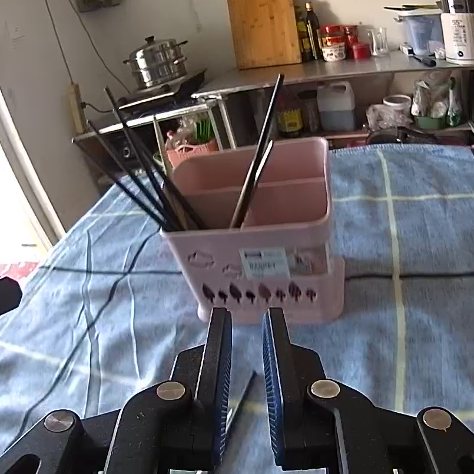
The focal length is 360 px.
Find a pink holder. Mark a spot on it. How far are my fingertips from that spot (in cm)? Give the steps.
Where the fingertips would meet: at (246, 329), depth ≈ 12.9 cm
Pink holder: at (274, 262), depth ≈ 30.2 cm
Forward = object depth - fingertip depth = 30.2 - 12.9 = 17.3 cm
Right of the fingertips ≈ 2.4 cm
Down from the fingertips ≈ -0.9 cm
Straight-line distance = sqrt(forward^2 + right^2 + down^2) = sqrt(17.3^2 + 2.4^2 + (-0.9)^2) = 17.5 cm
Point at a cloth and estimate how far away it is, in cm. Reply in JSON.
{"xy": [473, 310], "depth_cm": 27.6}
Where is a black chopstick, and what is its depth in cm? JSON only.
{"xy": [244, 191], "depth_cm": 30.4}
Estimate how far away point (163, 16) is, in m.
1.580
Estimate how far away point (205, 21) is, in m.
1.557
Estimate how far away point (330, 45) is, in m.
1.363
